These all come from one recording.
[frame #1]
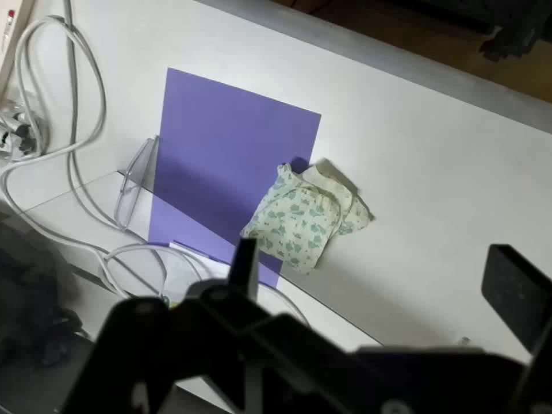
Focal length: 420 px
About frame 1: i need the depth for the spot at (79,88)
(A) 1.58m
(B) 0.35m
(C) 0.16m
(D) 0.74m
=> D
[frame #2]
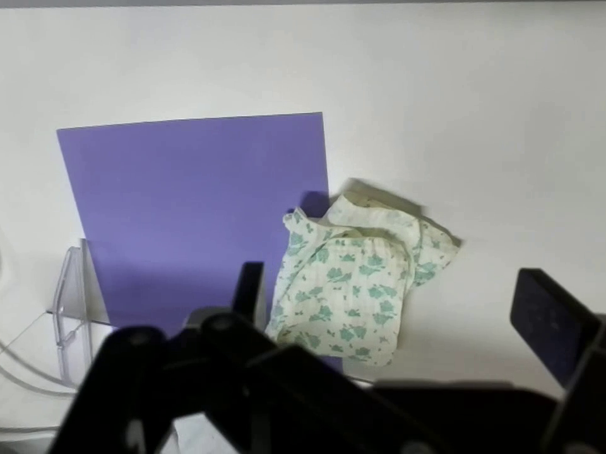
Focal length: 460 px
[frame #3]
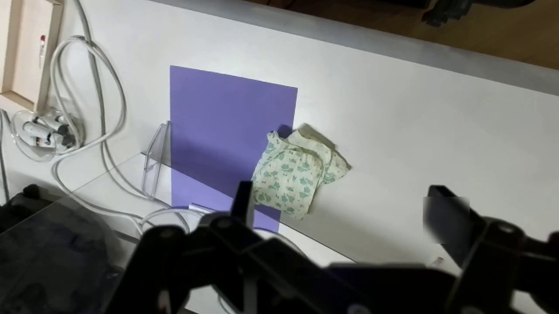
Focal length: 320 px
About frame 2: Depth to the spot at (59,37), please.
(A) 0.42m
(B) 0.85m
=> A
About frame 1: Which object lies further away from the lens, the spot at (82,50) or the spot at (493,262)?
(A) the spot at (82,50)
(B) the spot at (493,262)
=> A
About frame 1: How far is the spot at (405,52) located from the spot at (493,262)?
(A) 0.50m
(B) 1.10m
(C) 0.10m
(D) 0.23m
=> A
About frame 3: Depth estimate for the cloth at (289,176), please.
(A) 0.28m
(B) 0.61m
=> B
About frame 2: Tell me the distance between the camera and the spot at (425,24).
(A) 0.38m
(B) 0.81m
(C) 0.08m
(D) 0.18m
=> A
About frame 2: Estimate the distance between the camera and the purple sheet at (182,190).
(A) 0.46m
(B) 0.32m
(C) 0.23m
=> A
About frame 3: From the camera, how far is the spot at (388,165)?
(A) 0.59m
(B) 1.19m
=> A
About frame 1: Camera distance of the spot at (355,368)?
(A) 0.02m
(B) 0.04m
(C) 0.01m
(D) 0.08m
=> D
